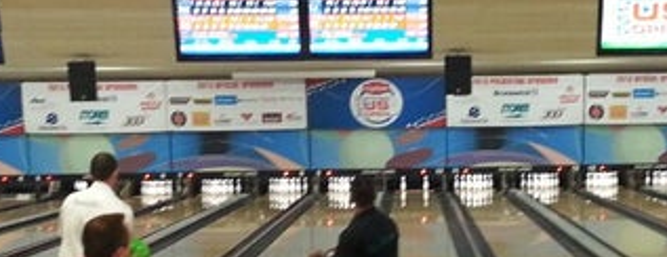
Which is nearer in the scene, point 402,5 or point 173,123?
point 402,5

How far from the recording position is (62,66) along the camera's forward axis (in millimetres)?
14696

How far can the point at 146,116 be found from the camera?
52.1 ft

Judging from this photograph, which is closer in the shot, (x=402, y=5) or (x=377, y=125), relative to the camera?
(x=402, y=5)

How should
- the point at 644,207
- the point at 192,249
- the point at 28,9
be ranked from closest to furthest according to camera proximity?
1. the point at 28,9
2. the point at 192,249
3. the point at 644,207

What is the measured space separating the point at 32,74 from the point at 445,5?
890cm

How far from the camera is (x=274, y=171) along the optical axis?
16.0 metres

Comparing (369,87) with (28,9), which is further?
(369,87)

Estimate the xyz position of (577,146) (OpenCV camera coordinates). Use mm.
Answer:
(3735, 267, 15516)

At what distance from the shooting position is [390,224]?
188 inches

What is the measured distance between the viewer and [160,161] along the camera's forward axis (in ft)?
52.6

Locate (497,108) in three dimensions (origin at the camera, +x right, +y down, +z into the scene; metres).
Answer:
(2.45, -0.30, 15.28)

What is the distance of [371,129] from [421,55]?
33.2 feet

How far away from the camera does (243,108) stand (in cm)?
1565

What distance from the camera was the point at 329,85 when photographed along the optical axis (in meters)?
15.6

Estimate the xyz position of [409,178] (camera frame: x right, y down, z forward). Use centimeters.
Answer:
(117, 76, 1596)

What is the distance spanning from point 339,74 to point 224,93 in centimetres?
237

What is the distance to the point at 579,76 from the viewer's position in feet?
49.8

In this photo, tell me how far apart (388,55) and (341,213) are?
7.88 meters

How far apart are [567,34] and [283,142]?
5986 mm

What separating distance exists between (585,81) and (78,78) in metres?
8.70

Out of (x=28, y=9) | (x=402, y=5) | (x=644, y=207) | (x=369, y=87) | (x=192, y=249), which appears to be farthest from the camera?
(x=369, y=87)

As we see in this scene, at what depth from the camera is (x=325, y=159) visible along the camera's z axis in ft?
51.9
